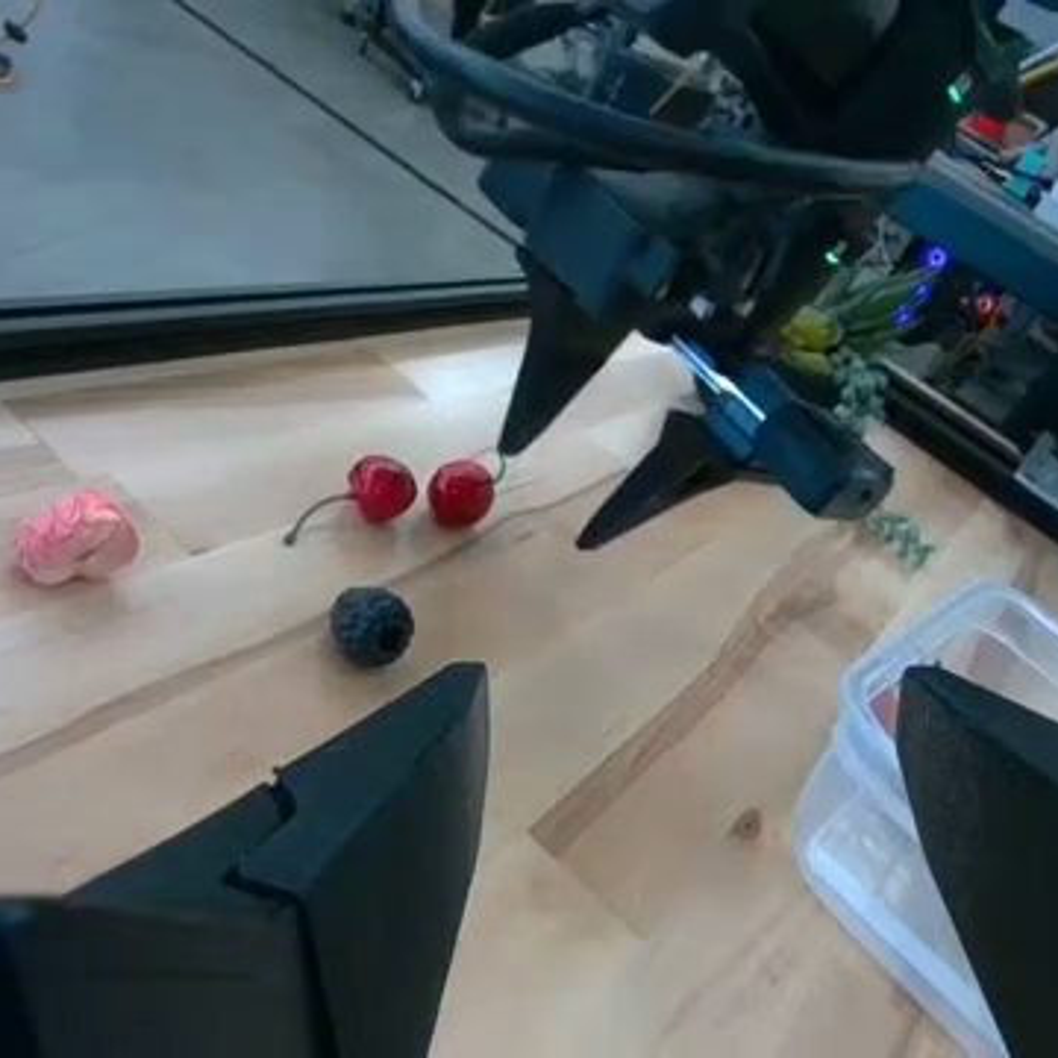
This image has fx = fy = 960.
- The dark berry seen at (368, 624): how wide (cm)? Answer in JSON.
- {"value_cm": 2.4}
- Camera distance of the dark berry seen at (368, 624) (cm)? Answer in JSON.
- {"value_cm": 28.0}
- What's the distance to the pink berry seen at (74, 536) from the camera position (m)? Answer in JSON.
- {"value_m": 0.254}
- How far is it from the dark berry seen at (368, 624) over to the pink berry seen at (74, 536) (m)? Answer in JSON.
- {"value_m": 0.081}
